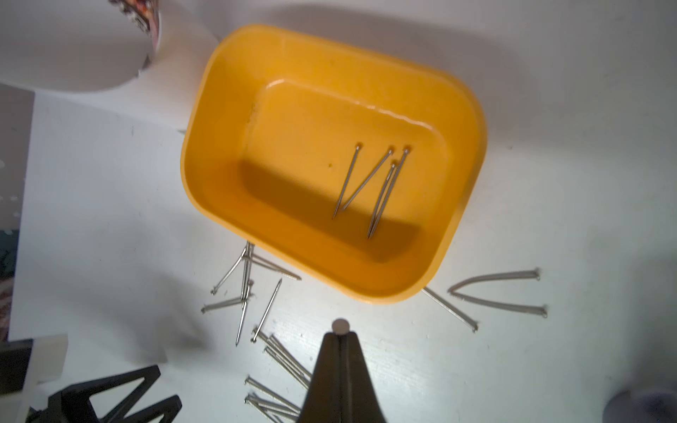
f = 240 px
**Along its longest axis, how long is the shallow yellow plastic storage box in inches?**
About 9.5 in

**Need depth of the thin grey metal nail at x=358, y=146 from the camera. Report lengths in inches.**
About 9.5 in

